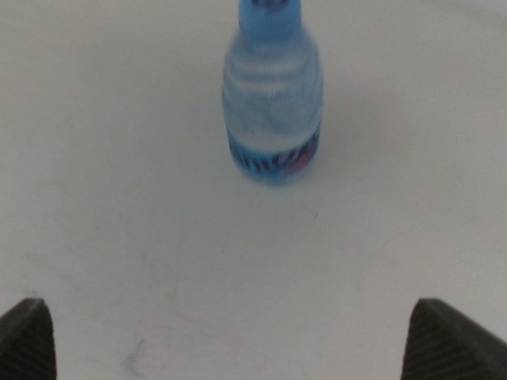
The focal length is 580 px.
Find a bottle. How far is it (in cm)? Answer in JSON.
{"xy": [272, 74], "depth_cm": 33.2}
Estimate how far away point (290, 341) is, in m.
0.382
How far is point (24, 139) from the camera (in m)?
0.469
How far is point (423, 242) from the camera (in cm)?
40.0
